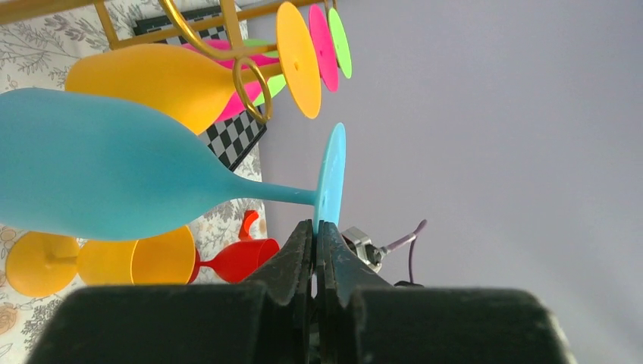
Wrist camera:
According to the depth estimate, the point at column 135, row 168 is 11.6cm from the camera.
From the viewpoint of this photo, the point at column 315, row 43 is 26.8cm away.
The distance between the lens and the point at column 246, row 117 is 79.2cm.
